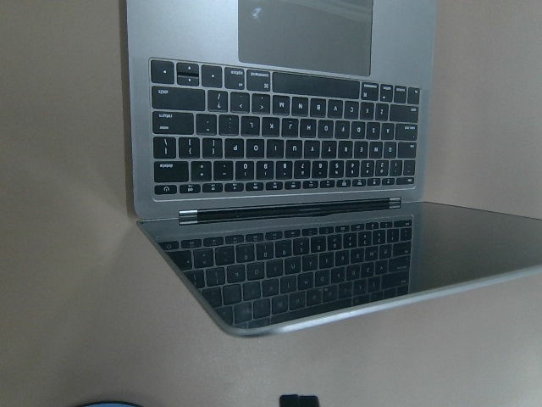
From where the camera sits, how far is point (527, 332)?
1.923 feet

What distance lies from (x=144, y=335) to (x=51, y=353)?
0.068 m

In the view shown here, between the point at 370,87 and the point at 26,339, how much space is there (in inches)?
14.15

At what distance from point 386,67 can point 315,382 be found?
330mm

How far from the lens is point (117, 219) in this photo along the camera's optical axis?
30.3 centimetres

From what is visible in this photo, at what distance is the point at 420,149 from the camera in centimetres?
42.4

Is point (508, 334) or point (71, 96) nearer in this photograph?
point (71, 96)

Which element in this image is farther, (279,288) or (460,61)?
(460,61)

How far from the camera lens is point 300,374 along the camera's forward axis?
0.404 m

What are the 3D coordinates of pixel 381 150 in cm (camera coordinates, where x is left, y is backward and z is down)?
(-11.1, -39.8, -5.6)

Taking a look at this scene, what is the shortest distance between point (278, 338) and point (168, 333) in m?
0.109

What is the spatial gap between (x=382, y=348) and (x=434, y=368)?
10.1 cm

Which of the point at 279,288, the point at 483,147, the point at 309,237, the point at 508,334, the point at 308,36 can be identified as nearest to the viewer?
the point at 279,288

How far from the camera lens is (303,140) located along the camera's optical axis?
14.02 inches

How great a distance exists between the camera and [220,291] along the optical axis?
15.7 cm

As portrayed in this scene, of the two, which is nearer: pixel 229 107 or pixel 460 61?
pixel 229 107

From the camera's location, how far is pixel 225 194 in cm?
33.1

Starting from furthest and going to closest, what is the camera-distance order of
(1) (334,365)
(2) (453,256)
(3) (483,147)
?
(3) (483,147), (1) (334,365), (2) (453,256)

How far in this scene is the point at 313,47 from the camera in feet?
1.141

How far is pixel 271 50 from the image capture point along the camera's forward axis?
13.01 inches

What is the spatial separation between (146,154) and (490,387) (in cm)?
57.1

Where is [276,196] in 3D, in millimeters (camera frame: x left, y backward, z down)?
(-5, -351, -9)

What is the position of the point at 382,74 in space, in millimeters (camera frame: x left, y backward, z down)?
(-109, -386, -129)
